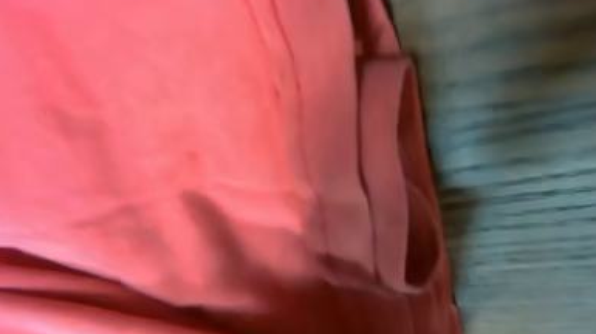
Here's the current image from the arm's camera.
Compare the point at (174,197) with the point at (308,146): which one is closer to the camera?
point at (308,146)
What's the as-the-crow-flies distance from the point at (392,56) to the point at (174,197) (meters)? No need to be exact. Just the number.
0.07
depth of the point at (180,101)
Use meters. No need to be exact. Just the number.
0.12
Quick one: depth of the point at (164,220) (meters)? No need to be exact. Just the number.
0.14
How much distance separates the camera from the point at (140,280) (meters)? No need to be exact. Just the number.
0.16
Guess how far the point at (392,56) is from the lens. Use meters. No need to be exact. Just the number.
0.10
Depth estimate for the point at (197,68), please. Use meters. No need to be exact. Just the number.
0.11
